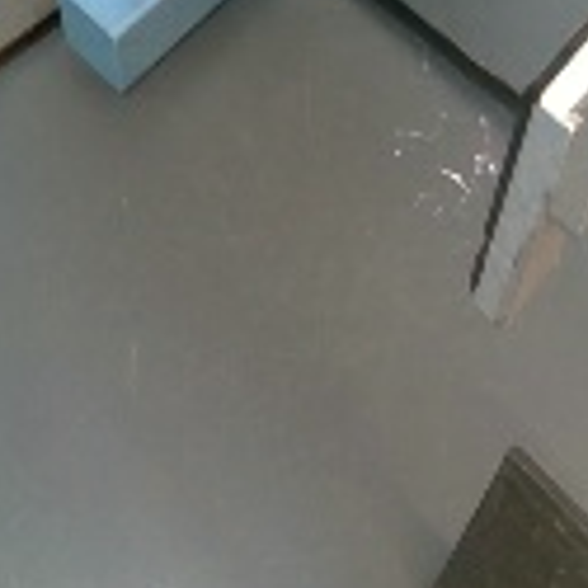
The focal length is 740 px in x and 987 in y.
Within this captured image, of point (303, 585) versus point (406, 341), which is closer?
point (303, 585)

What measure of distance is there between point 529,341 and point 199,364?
0.120 meters

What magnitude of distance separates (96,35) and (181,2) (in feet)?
0.131

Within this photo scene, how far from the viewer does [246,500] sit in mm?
244

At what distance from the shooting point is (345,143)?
1.022 feet

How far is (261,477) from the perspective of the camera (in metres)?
0.247

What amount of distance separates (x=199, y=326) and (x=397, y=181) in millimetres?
94

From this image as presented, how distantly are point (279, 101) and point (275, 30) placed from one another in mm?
35

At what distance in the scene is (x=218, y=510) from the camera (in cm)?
24.2

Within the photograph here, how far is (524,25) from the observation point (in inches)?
12.18

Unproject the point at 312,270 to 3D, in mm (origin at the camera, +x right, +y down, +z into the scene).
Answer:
(7, -7, 283)

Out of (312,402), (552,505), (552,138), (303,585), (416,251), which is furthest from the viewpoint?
(416,251)

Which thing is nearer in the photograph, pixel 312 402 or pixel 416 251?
pixel 312 402

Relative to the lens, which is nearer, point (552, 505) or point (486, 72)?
point (552, 505)

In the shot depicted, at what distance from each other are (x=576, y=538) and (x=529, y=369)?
7.1 centimetres

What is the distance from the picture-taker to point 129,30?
30.5 cm

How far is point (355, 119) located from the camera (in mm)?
318

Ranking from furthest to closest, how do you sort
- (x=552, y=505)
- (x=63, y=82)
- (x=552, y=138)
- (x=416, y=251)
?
1. (x=63, y=82)
2. (x=416, y=251)
3. (x=552, y=505)
4. (x=552, y=138)

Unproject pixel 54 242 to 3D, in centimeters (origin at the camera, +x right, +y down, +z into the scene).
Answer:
(-9.4, -1.5, 28.7)

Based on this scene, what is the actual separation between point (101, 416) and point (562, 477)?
6.18 inches

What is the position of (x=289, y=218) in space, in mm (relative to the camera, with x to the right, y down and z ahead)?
(-2, -23, 294)

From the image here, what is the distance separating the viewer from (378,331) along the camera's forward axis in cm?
27.3

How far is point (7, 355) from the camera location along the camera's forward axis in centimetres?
26.5
